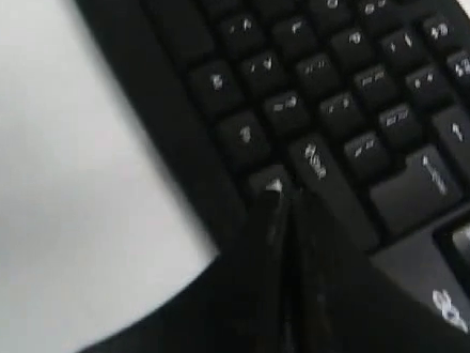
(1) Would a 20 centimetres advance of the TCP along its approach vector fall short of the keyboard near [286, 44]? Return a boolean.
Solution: False
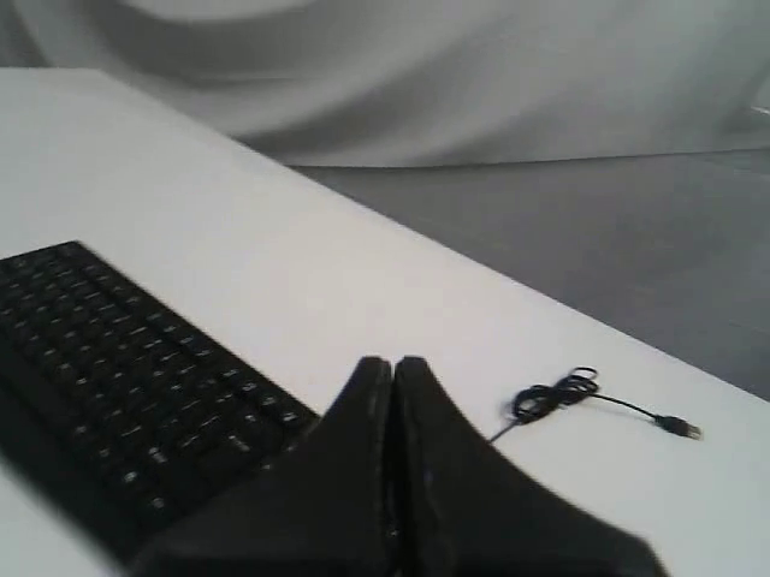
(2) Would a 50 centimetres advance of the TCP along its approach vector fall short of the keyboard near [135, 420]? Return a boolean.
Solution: False
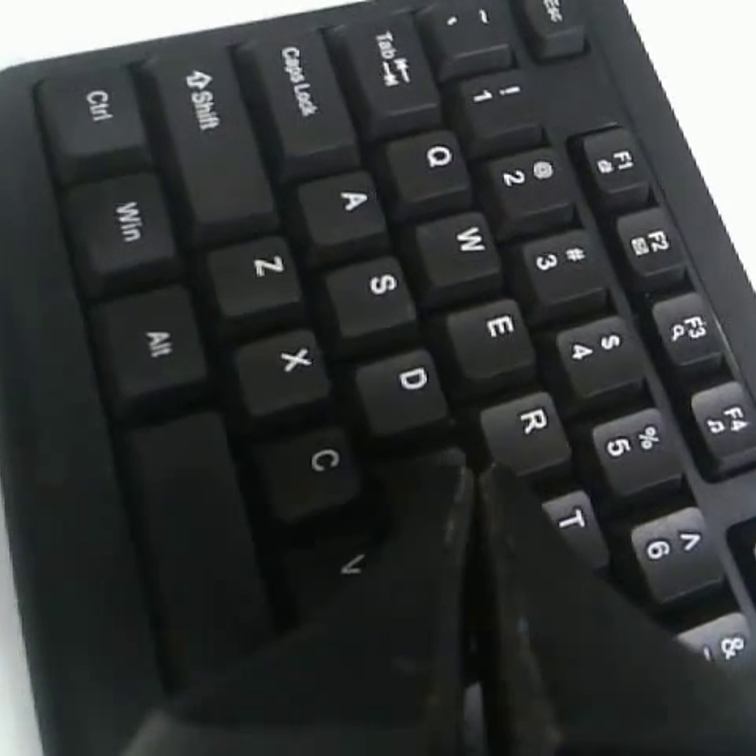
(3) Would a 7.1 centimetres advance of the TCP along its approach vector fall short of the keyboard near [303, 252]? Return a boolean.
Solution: False
